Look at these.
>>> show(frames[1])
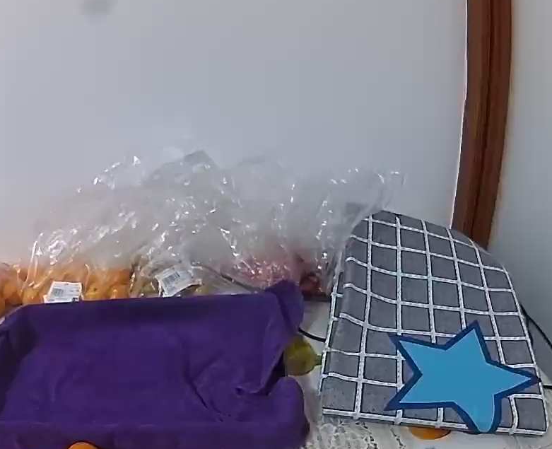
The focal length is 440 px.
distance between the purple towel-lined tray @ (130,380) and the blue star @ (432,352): 32.4 centimeters
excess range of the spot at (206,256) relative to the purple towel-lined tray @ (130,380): 15.4 centimeters
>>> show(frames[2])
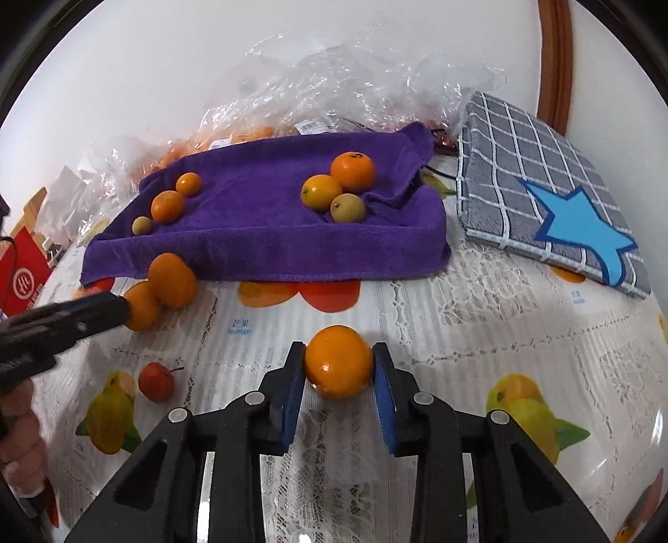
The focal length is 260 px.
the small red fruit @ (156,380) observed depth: 10.9 centimeters
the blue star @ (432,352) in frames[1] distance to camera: 43.1 centimeters
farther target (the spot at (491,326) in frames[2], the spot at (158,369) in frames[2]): the spot at (491,326) in frames[2]
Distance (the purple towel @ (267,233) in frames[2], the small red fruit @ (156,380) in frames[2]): 11.0 centimeters
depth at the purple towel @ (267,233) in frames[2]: 15.0 centimeters
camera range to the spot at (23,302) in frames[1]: 55.0 centimeters
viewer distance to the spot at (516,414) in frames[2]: 9.8 centimeters
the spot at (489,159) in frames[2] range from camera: 22.2 centimeters
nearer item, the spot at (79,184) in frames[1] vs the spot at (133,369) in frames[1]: the spot at (133,369) in frames[1]
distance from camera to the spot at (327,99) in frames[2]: 31.7 centimeters
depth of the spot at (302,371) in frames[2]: 10.1 centimeters
